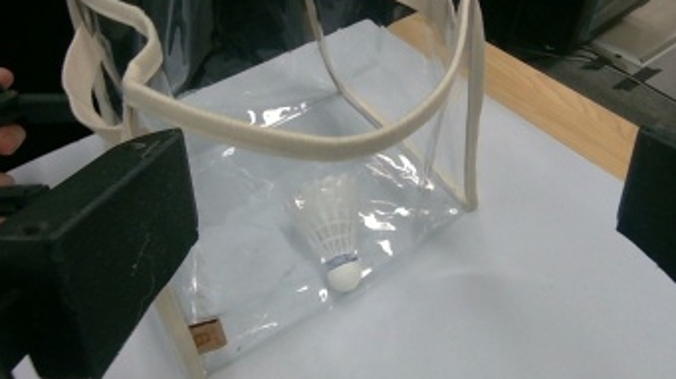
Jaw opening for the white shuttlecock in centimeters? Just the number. 4.3
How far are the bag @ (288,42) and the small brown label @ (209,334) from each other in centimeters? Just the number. 35.2
